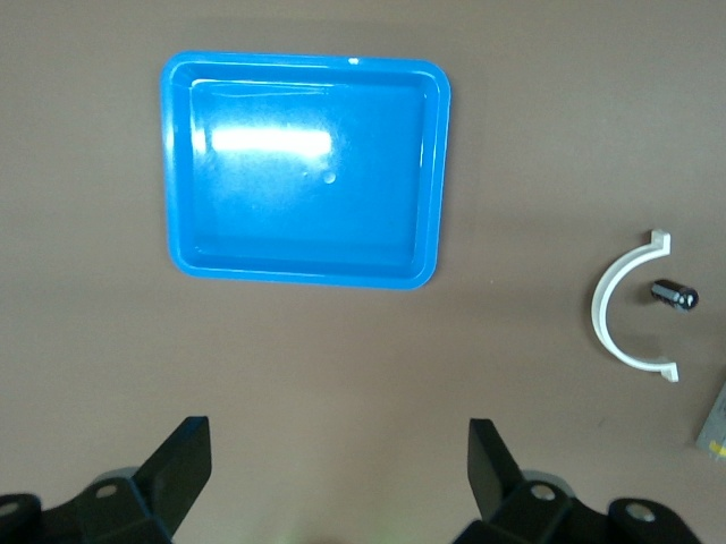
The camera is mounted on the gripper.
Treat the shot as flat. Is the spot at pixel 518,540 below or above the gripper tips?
below
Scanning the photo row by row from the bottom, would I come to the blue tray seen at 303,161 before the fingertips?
no
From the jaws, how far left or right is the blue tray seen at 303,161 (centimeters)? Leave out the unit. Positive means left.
+6.8
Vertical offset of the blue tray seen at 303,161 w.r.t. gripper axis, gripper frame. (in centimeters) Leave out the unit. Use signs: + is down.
-17.0
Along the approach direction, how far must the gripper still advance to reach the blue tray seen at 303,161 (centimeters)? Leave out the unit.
39.1
